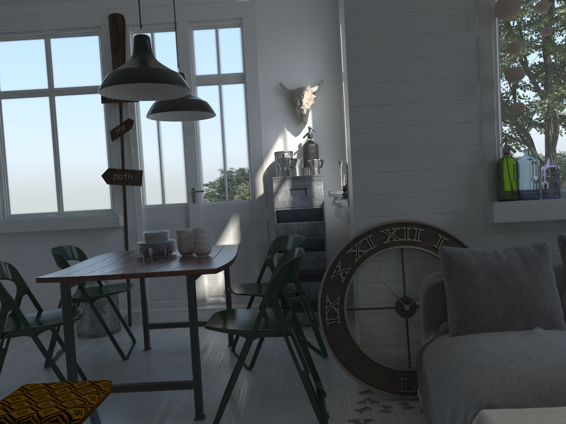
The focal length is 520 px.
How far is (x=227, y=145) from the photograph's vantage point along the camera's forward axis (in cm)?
593

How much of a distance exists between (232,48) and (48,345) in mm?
3658

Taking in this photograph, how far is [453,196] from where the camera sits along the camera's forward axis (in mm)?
3492

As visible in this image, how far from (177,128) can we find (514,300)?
4.21 metres

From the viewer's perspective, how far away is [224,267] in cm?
334

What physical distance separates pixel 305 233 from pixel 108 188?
2.39 meters

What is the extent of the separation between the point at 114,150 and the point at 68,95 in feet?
2.71

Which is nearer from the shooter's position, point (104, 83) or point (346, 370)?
point (346, 370)

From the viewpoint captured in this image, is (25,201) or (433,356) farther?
(25,201)

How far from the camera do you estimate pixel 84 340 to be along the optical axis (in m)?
5.24

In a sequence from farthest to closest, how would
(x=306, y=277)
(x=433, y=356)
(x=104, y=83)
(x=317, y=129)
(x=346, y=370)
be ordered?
(x=317, y=129), (x=306, y=277), (x=104, y=83), (x=346, y=370), (x=433, y=356)

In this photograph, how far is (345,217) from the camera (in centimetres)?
425

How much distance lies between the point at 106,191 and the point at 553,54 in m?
4.61

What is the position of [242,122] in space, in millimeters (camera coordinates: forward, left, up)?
(5917, 455, 1009)

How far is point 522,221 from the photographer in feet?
10.9

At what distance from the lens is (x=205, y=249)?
12.7ft

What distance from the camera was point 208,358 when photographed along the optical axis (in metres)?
4.40

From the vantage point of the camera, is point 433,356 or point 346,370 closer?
point 433,356

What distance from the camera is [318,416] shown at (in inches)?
118

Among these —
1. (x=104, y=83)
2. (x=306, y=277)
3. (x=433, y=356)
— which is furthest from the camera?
(x=306, y=277)

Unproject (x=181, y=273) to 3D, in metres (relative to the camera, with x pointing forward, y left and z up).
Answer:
(3.13, 0.61, -0.37)

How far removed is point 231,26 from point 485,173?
3.56 metres

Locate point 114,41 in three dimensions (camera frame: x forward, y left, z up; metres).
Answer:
(5.79, 1.84, 1.87)
